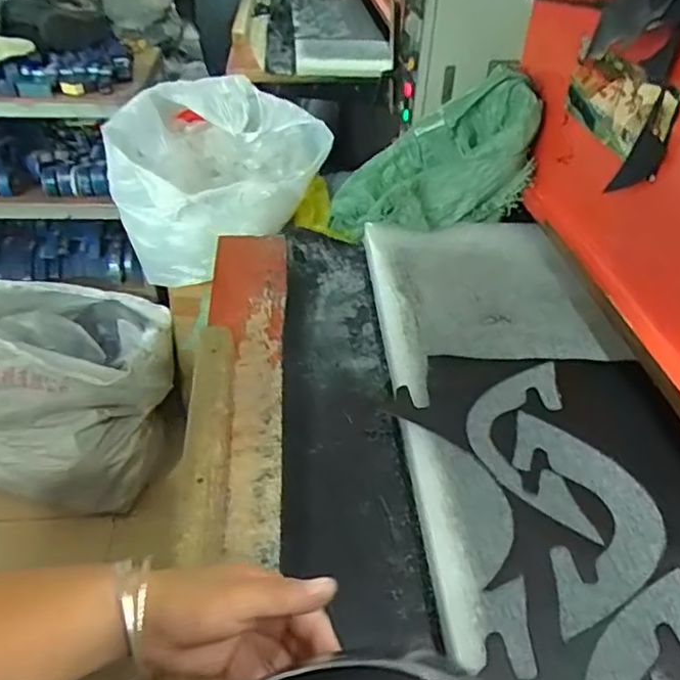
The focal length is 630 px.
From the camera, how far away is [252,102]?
1460mm

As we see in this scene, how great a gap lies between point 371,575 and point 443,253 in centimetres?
56.4

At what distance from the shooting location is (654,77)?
0.736 metres

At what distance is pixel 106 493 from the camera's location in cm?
166.6

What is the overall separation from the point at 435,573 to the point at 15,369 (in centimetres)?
126.9

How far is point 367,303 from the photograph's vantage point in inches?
36.59

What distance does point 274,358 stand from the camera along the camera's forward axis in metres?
0.788

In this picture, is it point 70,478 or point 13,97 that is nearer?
point 13,97

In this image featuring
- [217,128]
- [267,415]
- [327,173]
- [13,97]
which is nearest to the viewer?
[267,415]

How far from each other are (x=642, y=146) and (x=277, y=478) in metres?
0.574

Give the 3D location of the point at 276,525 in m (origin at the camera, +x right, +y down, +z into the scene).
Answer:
(-0.061, 0.179, 0.608)

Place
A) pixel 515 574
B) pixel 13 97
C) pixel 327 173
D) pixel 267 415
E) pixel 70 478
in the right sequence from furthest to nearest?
pixel 327 173
pixel 70 478
pixel 13 97
pixel 267 415
pixel 515 574

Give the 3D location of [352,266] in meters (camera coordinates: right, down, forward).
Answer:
(0.019, -0.116, 0.992)

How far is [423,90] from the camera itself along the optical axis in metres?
1.534

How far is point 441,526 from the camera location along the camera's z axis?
59.4 cm

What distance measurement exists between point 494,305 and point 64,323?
1.206 m

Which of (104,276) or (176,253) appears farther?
(104,276)

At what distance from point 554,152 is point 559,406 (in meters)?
0.467

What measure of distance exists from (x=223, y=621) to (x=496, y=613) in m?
0.269

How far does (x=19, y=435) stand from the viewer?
61.13 inches

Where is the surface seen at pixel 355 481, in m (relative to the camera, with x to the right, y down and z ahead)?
(0.016, 0.150, 0.670)

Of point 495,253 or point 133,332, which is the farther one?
point 133,332

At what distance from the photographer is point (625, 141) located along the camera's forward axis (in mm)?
793
